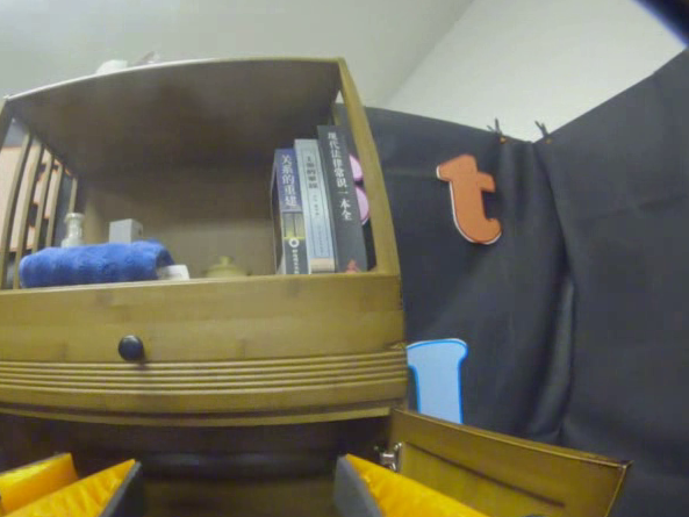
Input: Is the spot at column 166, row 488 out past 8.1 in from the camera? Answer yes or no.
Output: Yes
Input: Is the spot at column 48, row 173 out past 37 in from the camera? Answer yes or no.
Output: No
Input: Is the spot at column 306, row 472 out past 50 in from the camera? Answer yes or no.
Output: No
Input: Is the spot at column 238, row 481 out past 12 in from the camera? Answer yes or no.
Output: Yes
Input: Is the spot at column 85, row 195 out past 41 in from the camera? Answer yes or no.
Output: No
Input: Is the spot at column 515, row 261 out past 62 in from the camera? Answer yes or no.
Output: No
